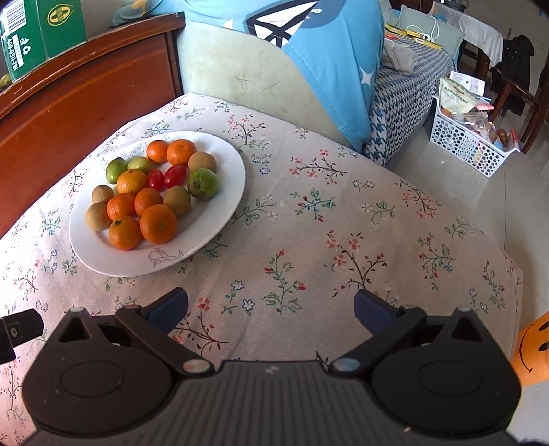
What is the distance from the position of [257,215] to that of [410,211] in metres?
0.154

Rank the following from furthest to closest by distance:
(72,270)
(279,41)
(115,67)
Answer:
(115,67)
(279,41)
(72,270)

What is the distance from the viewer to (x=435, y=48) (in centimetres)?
94.5

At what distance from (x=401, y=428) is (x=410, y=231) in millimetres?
218

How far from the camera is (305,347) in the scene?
16.6 cm

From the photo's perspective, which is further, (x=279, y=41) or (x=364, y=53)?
(x=279, y=41)

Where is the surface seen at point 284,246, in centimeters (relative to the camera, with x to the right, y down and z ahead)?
(1.2, 1.4, 21.3)

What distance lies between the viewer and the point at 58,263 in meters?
0.201

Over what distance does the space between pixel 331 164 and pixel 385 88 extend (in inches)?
9.64

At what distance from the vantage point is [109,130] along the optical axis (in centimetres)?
32.3

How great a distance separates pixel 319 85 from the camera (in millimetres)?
245

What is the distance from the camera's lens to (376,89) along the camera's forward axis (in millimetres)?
343

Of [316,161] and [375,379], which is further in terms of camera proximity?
[316,161]

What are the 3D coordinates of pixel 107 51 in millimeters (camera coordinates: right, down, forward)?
(-223, -244, 231)

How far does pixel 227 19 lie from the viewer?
0.245 metres

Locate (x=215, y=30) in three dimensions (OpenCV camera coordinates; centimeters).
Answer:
(-7.7, -28.0, 27.1)

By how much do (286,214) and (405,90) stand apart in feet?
1.527

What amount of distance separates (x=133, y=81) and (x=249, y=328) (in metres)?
0.386

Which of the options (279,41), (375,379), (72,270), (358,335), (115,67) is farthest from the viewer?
(115,67)

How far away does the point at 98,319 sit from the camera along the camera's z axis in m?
0.075

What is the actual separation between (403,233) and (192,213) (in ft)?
0.649

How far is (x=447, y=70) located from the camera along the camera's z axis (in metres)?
0.860
